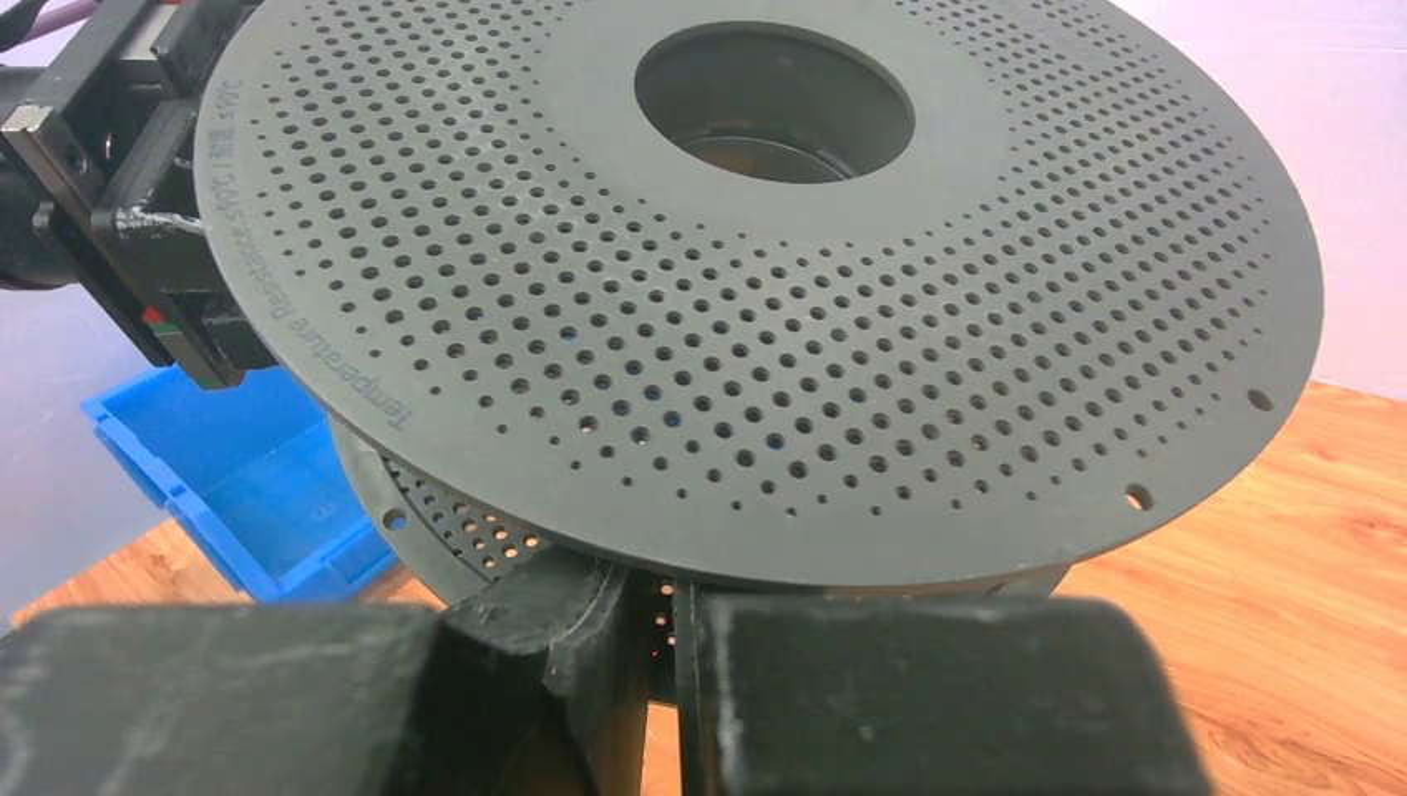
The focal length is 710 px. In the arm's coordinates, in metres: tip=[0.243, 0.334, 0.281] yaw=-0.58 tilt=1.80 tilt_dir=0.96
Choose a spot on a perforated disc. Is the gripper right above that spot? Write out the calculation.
Perforated disc: at (803, 289)
Where the gripper would land: (667, 480)
Gap right in the image ~ 0.028 m
Gap up in the image ~ -0.017 m (measured in the arm's xy plane; from this camera angle, the point appears above the landing spot)
Image right, in the arm's axes = (cos(yaw), sin(yaw)) = (cos(-0.58), sin(-0.58)) = (0.836, -0.548)
Image up, in the arm's axes = (-sin(yaw), cos(yaw)) = (0.548, 0.836)
Move = gap right * image right + gap up * image up = 0.028 * (0.836, -0.548) + (-0.017) * (0.548, 0.836) = (0.014, -0.030) m
Goal = tip + move = (0.243, 0.334) + (0.014, -0.030) = (0.257, 0.304) m
Distance to move = sqrt(0.014**2 + (-0.030)**2) = 0.033 m
Lined up (within 0.02 m)? 0.033 >= 0.02, so no
